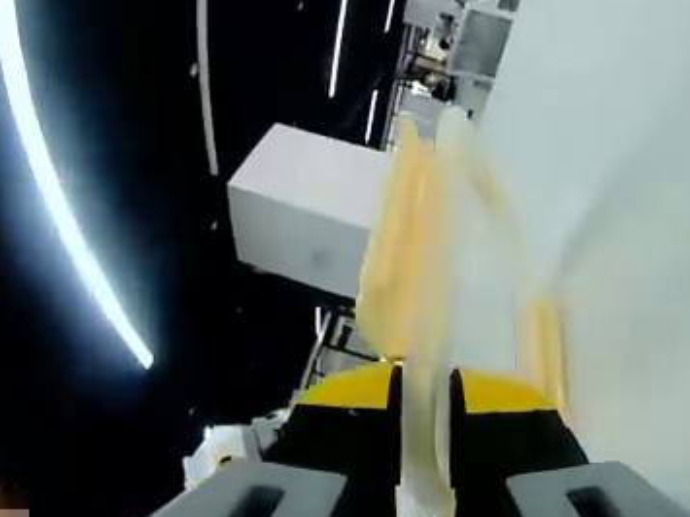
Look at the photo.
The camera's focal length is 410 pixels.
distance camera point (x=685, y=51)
It's 0.13 m away.
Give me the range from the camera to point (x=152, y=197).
Estimated at 2.90 m.
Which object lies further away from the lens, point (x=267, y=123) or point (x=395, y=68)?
Point (x=395, y=68) is further away.
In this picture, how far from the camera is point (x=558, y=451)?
0.07 m or so.
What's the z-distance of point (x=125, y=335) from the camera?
It's roughly 2.60 m from the lens.
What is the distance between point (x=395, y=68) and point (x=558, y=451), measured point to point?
Roughly 7.04 m.
